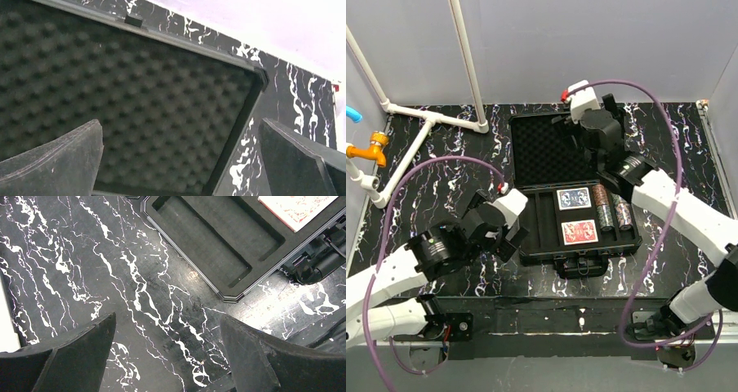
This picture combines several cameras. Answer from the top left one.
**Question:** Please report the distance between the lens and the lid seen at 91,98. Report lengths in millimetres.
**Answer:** 319

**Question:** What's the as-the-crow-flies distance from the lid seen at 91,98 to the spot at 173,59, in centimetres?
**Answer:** 10.3

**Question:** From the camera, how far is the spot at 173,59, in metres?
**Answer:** 0.311

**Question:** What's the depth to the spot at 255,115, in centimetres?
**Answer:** 54.4

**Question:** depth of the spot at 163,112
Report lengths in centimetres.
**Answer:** 34.1

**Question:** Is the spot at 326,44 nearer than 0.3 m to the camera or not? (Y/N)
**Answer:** N

